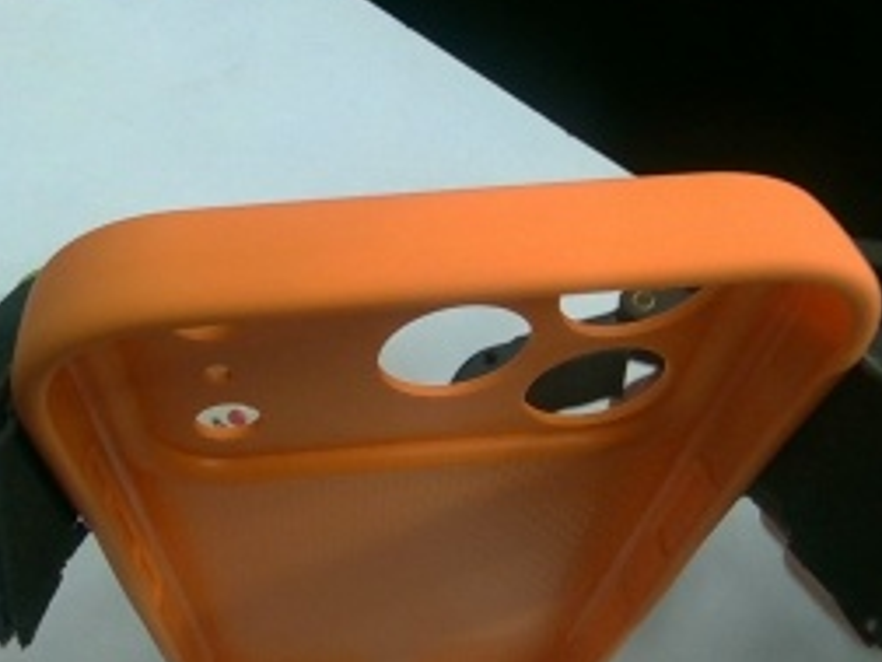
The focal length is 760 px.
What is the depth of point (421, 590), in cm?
11.3
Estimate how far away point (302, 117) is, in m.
0.374
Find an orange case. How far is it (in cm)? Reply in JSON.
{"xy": [355, 523], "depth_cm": 9.2}
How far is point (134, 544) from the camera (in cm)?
8.5
